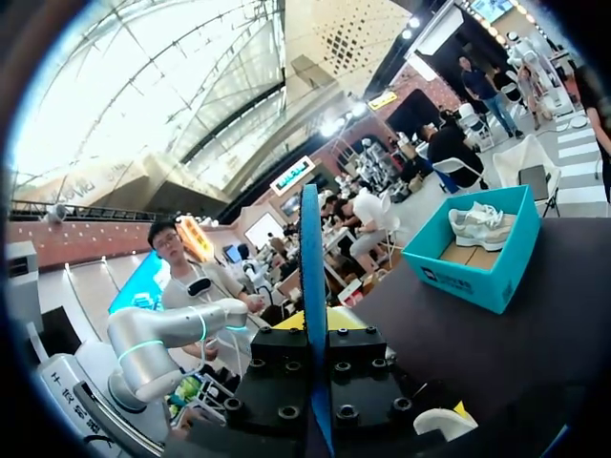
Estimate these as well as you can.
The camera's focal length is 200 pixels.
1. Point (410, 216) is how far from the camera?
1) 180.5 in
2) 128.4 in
2
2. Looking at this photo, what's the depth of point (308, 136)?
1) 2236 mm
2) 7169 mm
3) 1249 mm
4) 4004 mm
2
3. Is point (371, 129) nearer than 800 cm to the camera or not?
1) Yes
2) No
1
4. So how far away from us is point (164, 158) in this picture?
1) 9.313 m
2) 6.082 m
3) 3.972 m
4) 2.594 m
3
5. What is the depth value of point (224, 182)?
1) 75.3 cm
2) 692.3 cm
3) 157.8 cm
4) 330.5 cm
2
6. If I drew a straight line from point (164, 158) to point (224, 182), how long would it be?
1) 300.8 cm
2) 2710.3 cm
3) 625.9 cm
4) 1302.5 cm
1
